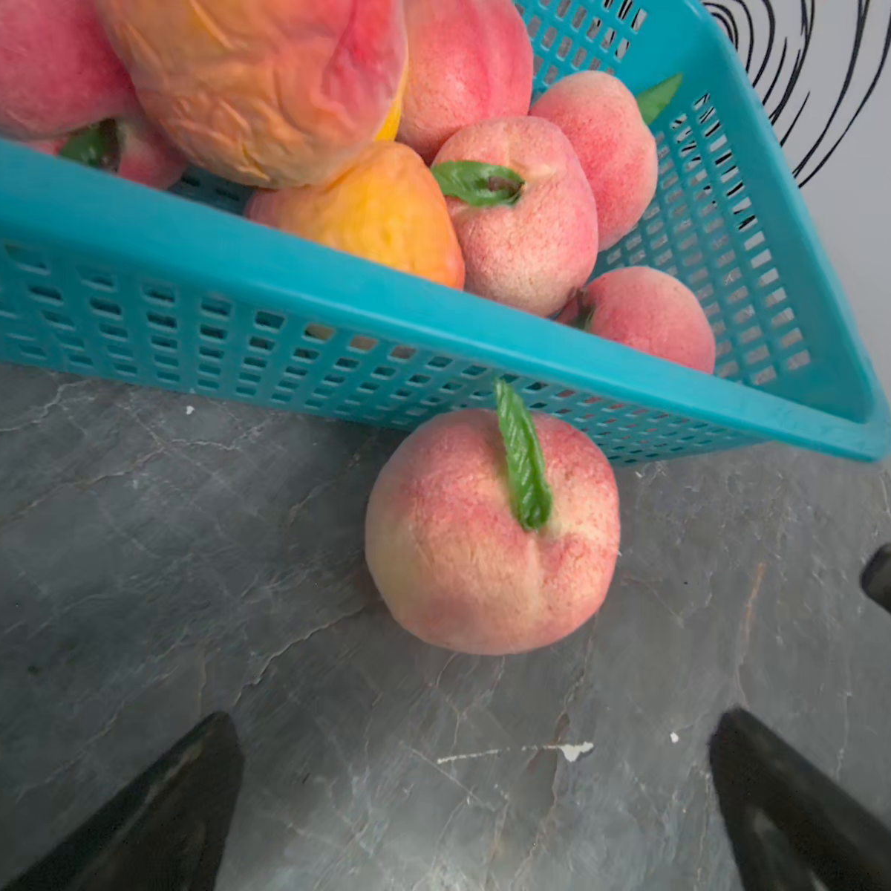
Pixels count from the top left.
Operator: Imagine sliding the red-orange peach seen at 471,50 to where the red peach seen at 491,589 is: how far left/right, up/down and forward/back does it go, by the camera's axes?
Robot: Right by 1 cm; down by 19 cm; back by 8 cm.
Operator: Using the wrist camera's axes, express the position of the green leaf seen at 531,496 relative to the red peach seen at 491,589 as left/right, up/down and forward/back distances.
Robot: Right by 1 cm; up by 2 cm; forward by 1 cm.
